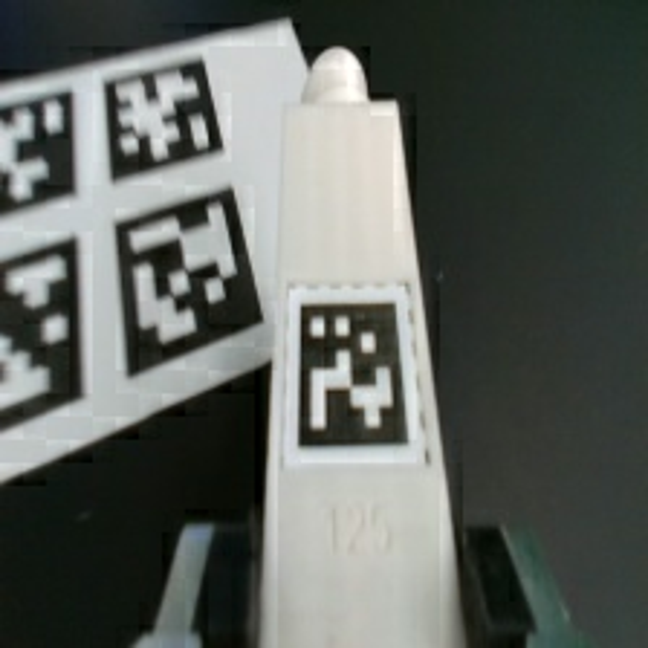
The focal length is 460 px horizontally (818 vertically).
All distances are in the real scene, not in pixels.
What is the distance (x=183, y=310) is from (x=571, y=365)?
144 mm

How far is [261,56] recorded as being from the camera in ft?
0.792

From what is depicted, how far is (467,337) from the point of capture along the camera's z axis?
173 mm

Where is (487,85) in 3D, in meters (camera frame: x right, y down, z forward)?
(0.085, -0.070, 0.244)

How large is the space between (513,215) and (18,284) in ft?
0.654

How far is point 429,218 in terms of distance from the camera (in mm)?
198

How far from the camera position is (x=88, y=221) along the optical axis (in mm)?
184

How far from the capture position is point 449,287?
0.598 feet

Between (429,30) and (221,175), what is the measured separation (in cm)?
13.7

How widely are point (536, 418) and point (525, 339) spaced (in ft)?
0.066

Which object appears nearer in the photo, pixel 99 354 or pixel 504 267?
pixel 99 354

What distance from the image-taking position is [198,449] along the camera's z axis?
0.147 meters

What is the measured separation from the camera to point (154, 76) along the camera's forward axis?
228 mm

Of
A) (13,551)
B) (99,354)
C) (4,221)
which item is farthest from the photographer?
(4,221)

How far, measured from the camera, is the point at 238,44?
245 millimetres

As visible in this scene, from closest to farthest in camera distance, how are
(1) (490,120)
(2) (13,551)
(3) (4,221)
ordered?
1. (2) (13,551)
2. (3) (4,221)
3. (1) (490,120)

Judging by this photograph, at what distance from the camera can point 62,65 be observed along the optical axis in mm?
226

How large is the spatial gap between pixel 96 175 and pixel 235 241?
0.211 ft

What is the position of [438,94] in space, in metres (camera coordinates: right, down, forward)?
(0.057, -0.066, 0.238)

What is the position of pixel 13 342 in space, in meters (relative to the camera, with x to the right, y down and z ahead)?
(-0.109, 0.005, 0.158)

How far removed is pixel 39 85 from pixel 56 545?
14.4cm

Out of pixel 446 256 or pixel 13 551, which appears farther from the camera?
pixel 446 256

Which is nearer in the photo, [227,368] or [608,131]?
[227,368]
